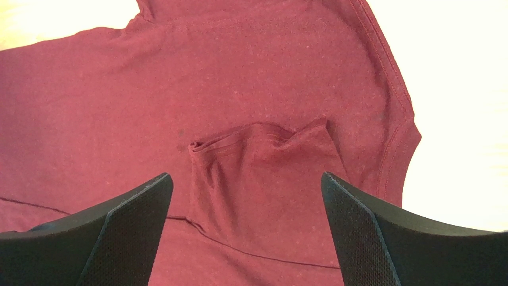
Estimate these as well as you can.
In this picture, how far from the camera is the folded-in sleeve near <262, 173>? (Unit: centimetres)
28.6 centimeters

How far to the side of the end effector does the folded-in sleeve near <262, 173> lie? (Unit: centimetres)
right by 1.4 centimeters

